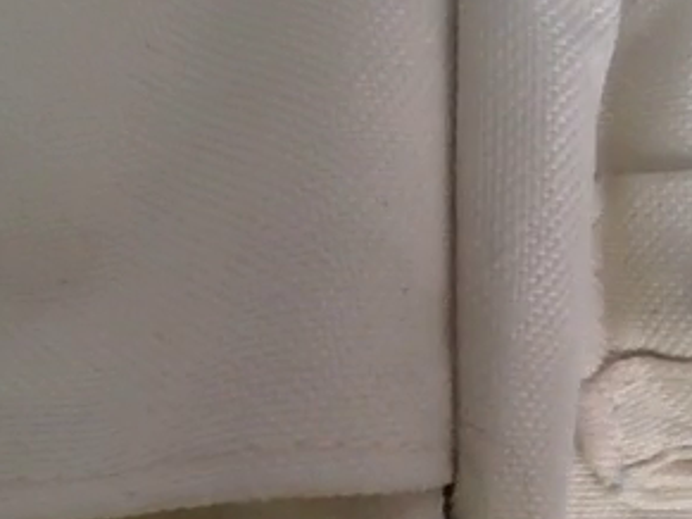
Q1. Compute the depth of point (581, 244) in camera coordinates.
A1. 3.8 in

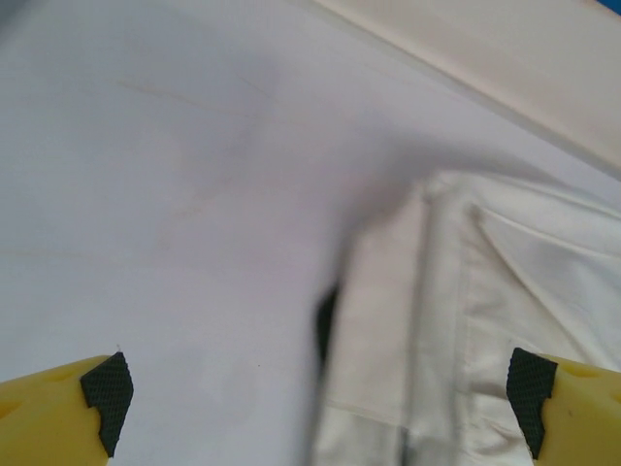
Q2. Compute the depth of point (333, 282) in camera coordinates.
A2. 12.7 in

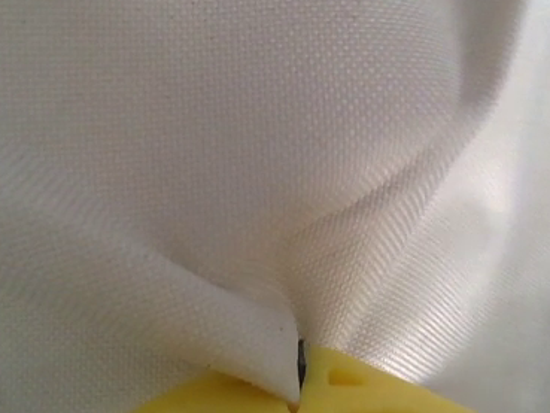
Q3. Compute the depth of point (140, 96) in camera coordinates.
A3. 4.6 in

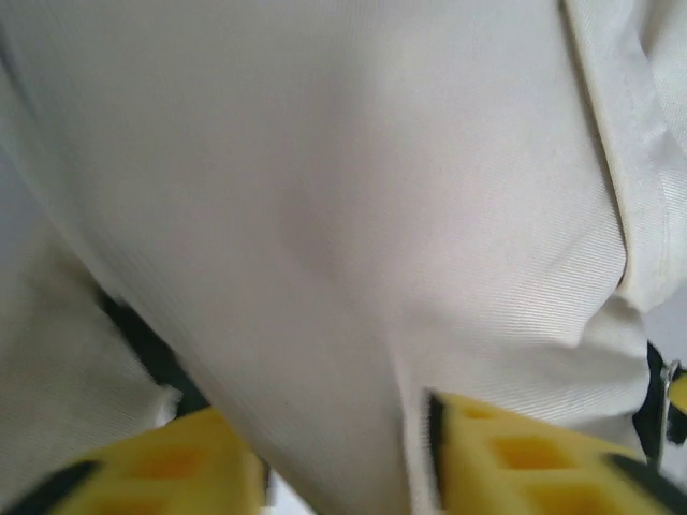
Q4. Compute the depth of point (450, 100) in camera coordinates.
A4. 5.1 in

